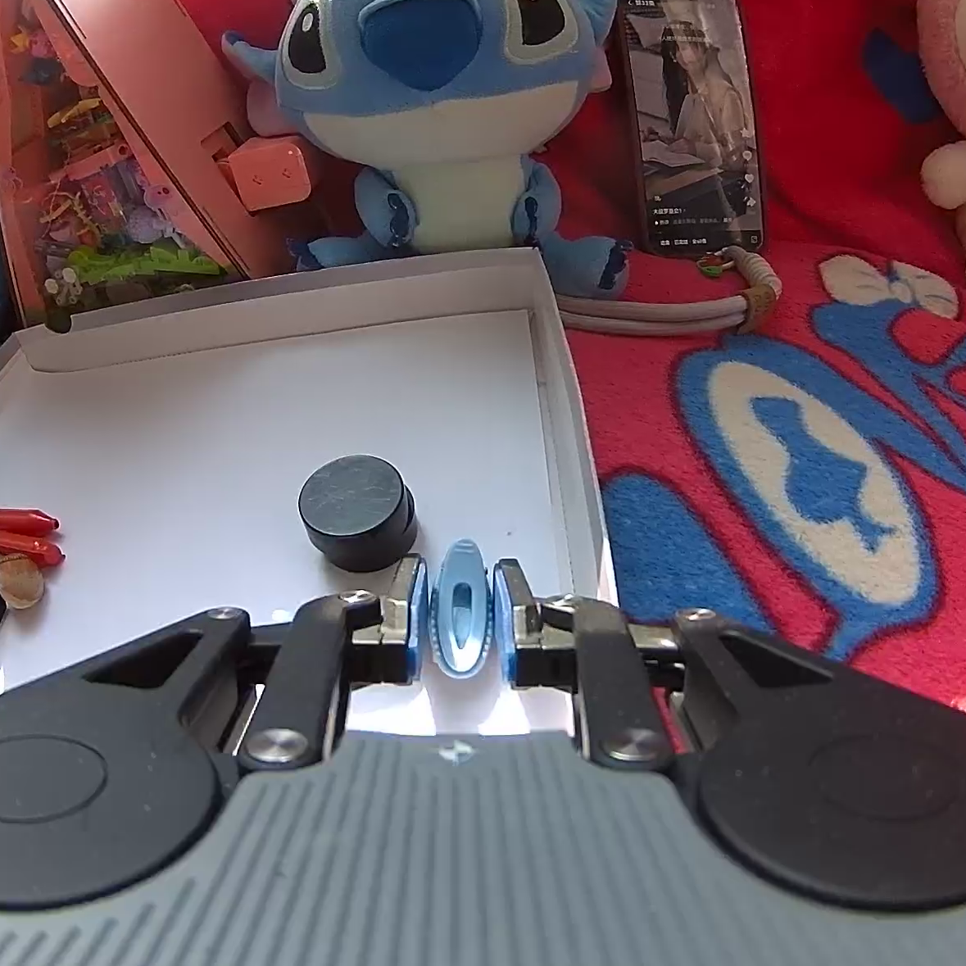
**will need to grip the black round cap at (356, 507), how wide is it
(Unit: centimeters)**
3.3 cm

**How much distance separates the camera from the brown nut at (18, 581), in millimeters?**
176 mm

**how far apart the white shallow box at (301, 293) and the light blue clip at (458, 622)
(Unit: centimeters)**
17.8 cm

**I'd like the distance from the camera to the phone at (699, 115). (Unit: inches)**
11.4 in

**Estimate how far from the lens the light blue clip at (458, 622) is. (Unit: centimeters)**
15.4 cm

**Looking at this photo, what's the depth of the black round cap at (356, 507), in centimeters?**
17.8 cm

